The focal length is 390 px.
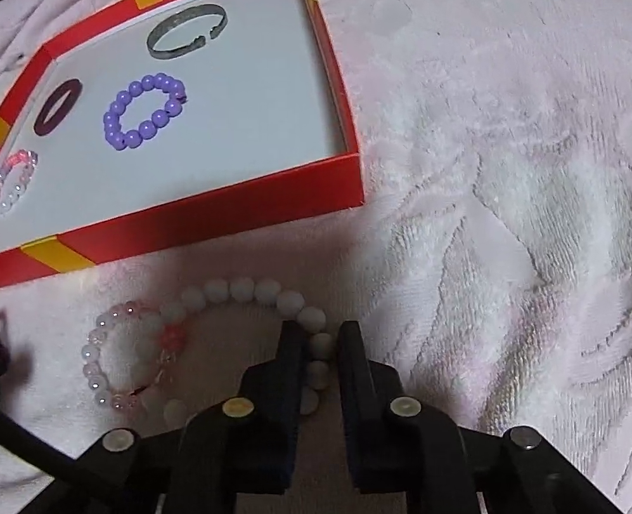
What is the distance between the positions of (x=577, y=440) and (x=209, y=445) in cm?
11.3

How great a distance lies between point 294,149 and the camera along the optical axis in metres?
0.167

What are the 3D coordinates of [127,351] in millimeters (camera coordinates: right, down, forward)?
(-74, 38, 138)

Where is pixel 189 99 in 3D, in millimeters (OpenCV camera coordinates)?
(-71, -87, 198)

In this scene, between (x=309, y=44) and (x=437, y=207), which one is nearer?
(x=437, y=207)

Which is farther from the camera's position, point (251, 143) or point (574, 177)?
point (251, 143)

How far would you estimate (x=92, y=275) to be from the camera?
158mm

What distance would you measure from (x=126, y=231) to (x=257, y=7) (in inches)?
7.86

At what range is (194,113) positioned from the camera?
19.1cm

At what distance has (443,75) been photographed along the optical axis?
0.601 ft

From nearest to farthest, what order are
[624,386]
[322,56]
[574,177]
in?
[624,386], [574,177], [322,56]

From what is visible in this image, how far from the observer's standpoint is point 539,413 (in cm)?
10.2

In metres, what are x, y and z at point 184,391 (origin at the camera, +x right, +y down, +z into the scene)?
(-0.046, 0.048, 0.127)

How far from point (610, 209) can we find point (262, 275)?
0.479ft

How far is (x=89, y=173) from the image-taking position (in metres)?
0.188

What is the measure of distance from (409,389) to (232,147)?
0.423 feet

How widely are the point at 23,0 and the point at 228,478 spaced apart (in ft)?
2.290

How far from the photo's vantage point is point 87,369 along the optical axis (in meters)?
0.138

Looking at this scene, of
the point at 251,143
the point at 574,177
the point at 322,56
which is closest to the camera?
the point at 574,177

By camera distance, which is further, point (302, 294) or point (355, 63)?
point (355, 63)

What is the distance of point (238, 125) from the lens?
0.592 ft

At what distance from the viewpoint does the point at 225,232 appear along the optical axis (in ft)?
0.496

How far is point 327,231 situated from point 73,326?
0.120 meters
